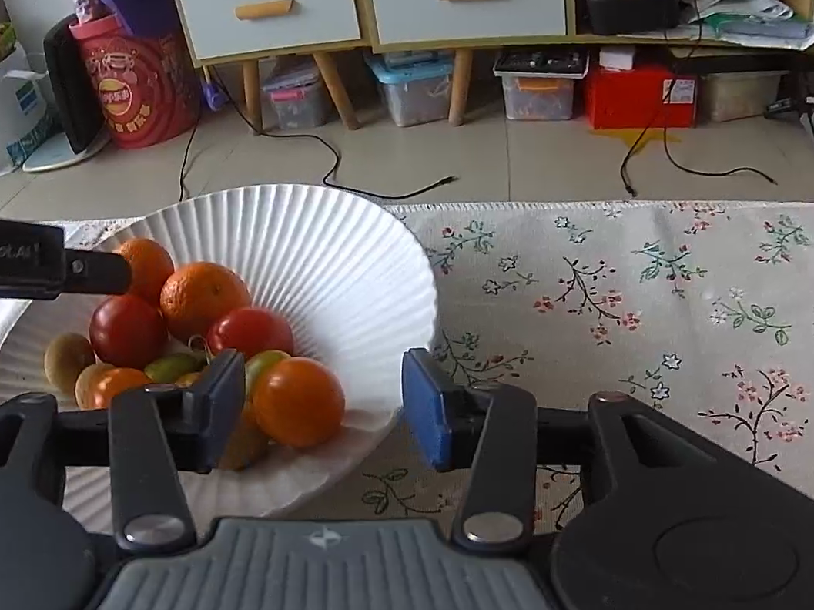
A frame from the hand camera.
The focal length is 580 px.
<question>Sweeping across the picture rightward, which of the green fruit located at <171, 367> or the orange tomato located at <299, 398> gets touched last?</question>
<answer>The orange tomato.</answer>
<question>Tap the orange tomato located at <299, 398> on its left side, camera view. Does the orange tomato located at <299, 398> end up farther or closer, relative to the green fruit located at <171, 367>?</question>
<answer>Farther.</answer>
